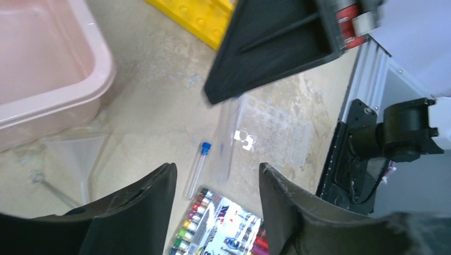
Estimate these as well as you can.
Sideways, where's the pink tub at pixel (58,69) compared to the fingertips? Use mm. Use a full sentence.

To line the gripper up with the pink tub at pixel (58,69), it needs to move 208 millimetres left.

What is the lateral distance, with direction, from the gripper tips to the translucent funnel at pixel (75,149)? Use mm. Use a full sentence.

The horizontal offset in the image from the tool tip to the translucent funnel at pixel (75,149) is 180 millimetres left.

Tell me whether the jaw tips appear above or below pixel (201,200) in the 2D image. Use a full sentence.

In the 2D image, the jaw tips are above pixel (201,200).

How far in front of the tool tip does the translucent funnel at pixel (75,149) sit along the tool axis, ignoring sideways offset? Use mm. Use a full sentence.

Depth-wise, along the approach, the translucent funnel at pixel (75,149) lies in front of the fingers by 88 millimetres.

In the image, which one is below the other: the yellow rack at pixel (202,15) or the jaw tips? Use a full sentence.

In the image, the jaw tips are below the yellow rack at pixel (202,15).

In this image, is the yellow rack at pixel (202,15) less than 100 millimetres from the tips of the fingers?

No.

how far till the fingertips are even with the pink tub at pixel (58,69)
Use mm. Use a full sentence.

The along-axis distance from the fingertips to the pink tub at pixel (58,69) works out to 168 millimetres.

